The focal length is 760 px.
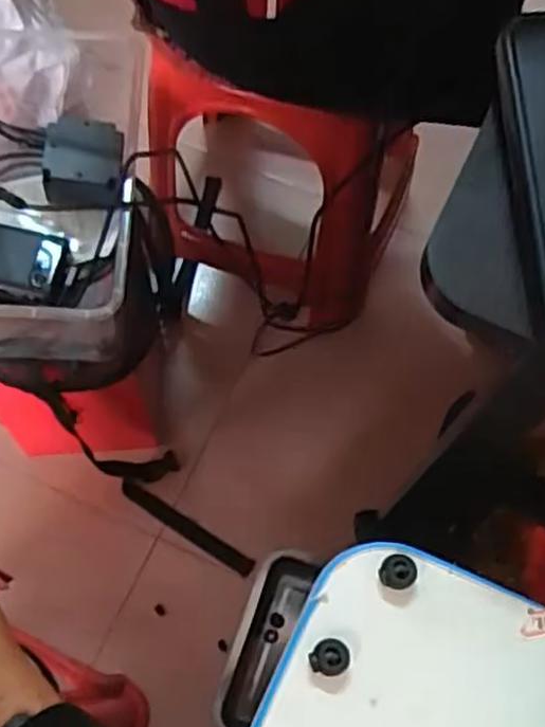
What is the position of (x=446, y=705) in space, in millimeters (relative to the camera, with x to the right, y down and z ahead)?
(85, 170, 366)

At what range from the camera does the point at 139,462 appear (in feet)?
3.497

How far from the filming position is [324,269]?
103.6 cm

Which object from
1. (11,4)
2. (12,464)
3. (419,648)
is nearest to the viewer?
(419,648)

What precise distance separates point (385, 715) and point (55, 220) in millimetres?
630

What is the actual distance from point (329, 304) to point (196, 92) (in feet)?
1.119

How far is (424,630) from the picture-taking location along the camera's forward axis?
379mm

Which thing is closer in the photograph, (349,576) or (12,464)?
(349,576)

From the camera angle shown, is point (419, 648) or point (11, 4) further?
point (11, 4)

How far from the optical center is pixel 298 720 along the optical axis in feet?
1.177

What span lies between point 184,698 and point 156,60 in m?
0.738

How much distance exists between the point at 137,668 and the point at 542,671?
0.684 m

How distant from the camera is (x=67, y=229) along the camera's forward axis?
818 millimetres

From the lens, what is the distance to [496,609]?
15.14 inches

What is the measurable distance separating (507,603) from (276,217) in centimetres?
95.8

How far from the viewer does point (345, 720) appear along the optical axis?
36.0 centimetres

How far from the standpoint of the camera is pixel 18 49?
1128mm

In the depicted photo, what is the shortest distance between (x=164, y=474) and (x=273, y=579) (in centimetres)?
22.6

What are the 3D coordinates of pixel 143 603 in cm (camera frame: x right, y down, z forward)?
(-17.4, 32.6, 99.0)

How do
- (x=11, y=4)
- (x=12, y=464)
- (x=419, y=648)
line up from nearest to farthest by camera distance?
(x=419, y=648) → (x=12, y=464) → (x=11, y=4)

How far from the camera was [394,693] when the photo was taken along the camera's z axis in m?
0.366

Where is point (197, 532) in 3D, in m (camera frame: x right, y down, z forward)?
(-0.107, 0.241, 1.048)

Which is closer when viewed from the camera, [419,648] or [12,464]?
[419,648]
